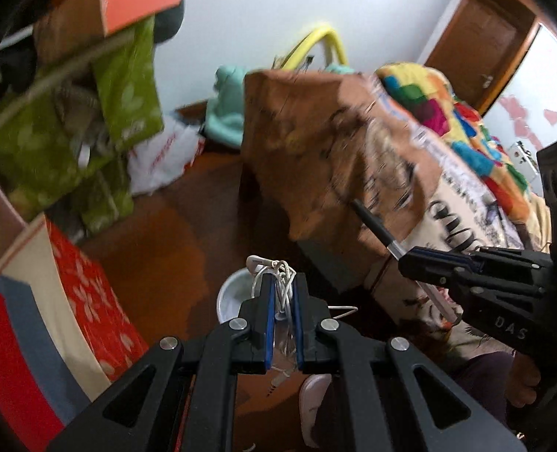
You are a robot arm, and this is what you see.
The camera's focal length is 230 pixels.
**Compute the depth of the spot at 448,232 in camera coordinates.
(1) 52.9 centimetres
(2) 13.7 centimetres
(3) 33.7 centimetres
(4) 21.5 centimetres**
3

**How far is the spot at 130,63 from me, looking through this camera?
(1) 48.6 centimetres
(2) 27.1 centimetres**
2

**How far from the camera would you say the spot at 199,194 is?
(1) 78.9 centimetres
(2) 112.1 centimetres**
1

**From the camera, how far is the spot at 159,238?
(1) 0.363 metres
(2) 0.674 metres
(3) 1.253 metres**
2

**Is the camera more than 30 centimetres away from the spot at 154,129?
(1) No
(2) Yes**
2

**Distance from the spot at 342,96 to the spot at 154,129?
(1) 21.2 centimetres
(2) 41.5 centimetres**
2

